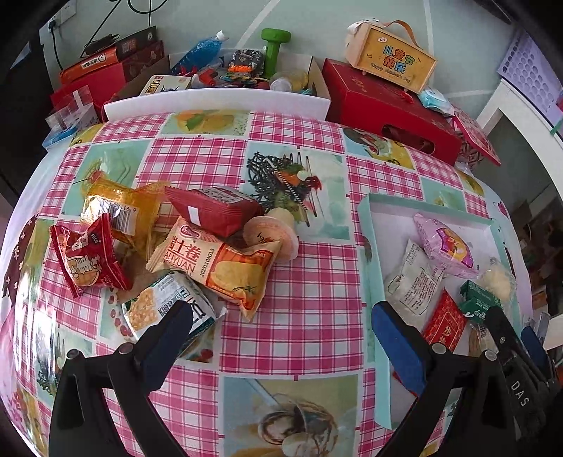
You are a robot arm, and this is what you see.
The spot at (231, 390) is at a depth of 13.9 cm.
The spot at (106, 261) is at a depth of 14.1 cm.
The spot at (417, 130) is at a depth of 34.1 cm.
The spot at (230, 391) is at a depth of 13.9 cm.
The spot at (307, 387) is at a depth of 14.8 cm.
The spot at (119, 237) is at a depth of 15.0 cm.
